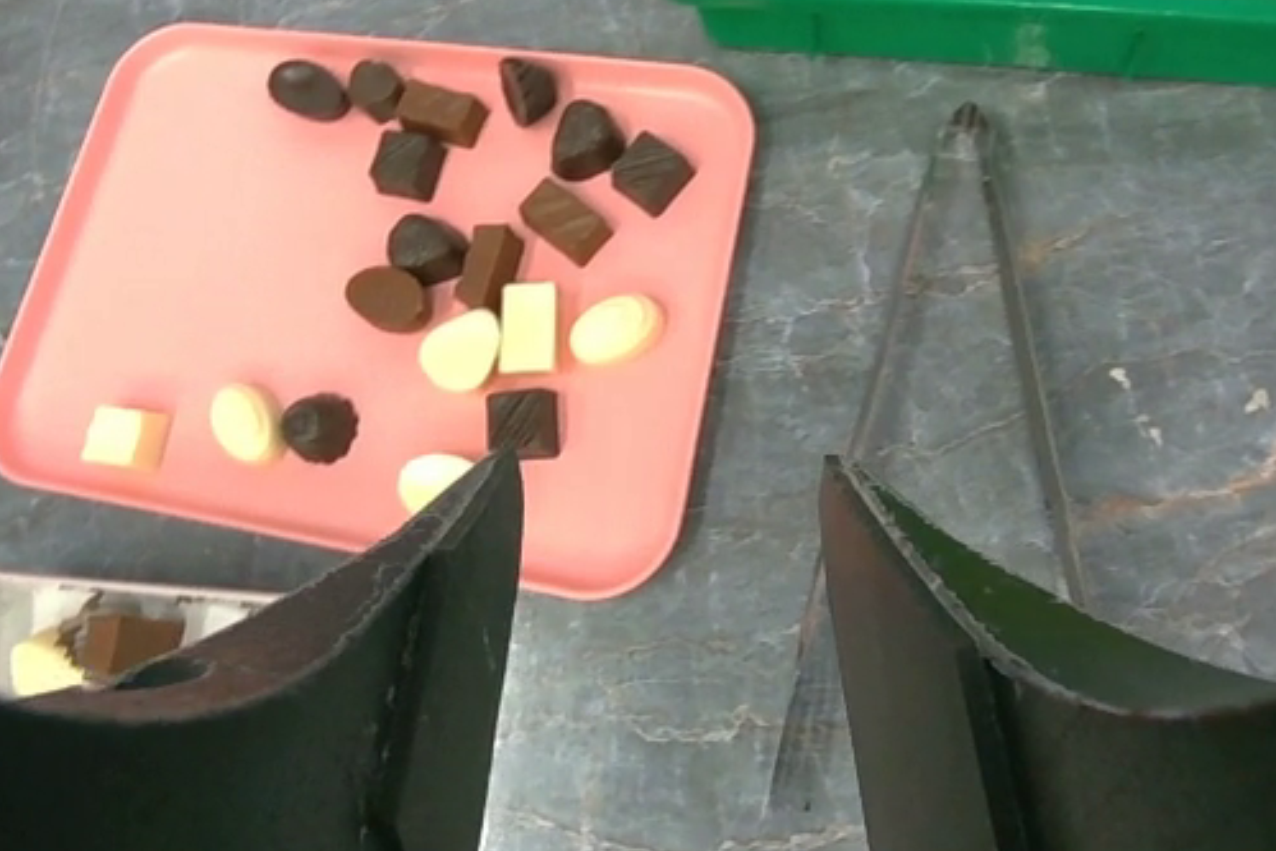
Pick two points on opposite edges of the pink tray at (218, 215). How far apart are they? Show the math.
True size ≈ 22.0 cm
Edge pixels: (317, 542), (420, 41)
Apparent size = √((420 - 317)² + (542 - 41)²) = 511 px
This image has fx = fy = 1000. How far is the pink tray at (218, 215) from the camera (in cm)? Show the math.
Distance from the camera = focal length · true size / apparent size = 1000 · 22.0 / 511 = 43.1 cm
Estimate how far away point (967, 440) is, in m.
0.369
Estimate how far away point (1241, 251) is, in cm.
37.4
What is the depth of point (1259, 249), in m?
0.373
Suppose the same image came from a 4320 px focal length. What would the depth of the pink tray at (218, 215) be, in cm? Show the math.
Distance from the camera = focal length · true size / apparent size = 4320 · 22.0 / 511 = 186.0 cm
